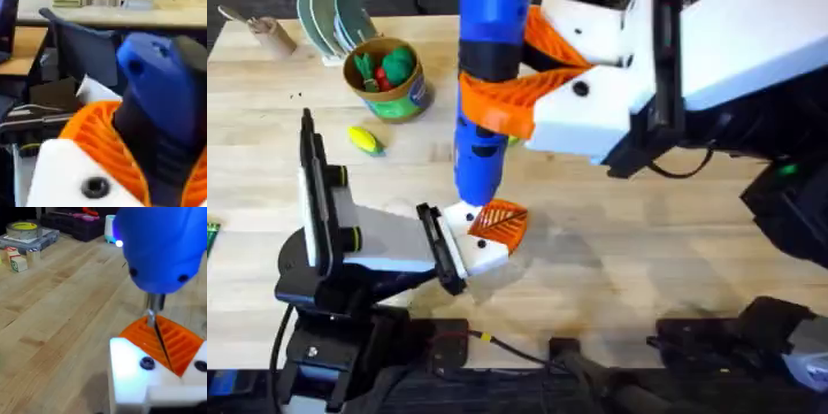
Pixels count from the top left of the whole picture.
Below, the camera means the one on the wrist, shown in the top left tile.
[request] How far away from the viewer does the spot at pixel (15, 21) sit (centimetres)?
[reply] around 155.6 cm
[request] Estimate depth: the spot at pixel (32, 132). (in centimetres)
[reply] around 31.7 cm
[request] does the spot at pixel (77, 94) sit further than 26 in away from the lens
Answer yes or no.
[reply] yes
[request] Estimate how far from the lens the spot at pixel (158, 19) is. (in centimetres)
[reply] around 227.1 cm
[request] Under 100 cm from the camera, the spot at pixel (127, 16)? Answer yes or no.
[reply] no
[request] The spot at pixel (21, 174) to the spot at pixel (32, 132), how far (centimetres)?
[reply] around 3.6 cm
